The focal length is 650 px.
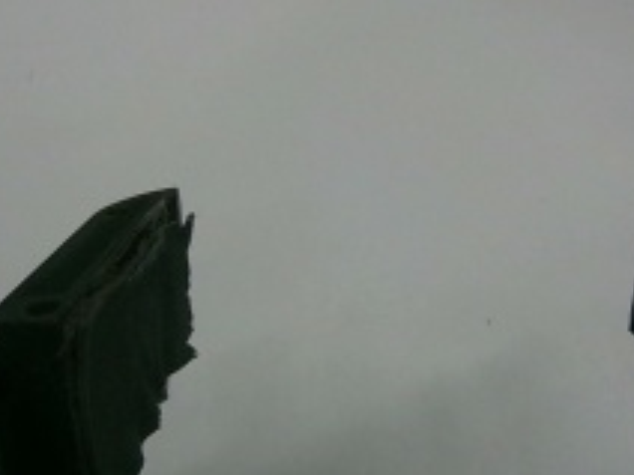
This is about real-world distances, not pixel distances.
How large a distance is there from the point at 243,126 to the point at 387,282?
0.325 ft

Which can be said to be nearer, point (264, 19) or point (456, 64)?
point (456, 64)

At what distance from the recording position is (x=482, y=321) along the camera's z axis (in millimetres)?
207

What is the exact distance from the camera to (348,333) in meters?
0.20

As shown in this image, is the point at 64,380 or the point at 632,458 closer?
the point at 64,380

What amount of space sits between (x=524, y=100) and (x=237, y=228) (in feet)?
0.47

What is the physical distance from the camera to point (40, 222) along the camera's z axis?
0.784 ft

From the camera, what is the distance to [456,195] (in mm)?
245

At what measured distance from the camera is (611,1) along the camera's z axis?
1.129ft

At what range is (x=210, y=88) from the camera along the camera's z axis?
0.959 ft

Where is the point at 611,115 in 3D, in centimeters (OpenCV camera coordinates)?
(13.0, -5.4, 27.7)

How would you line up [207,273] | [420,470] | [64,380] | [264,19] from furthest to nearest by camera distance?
[264,19], [207,273], [420,470], [64,380]

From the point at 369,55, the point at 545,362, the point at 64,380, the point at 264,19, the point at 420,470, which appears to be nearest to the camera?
the point at 64,380

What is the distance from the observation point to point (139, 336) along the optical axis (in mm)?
81

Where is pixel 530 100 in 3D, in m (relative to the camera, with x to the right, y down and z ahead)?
(0.096, -0.062, 0.284)

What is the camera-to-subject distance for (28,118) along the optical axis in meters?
0.28

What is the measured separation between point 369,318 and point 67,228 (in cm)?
11.4

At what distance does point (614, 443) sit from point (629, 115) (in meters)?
0.16

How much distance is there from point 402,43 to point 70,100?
15.7 centimetres

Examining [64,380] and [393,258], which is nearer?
[64,380]

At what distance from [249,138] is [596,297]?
14.7cm

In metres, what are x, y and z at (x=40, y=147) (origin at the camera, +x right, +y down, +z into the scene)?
(-0.111, -0.036, 0.267)

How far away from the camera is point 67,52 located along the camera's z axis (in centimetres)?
31.3
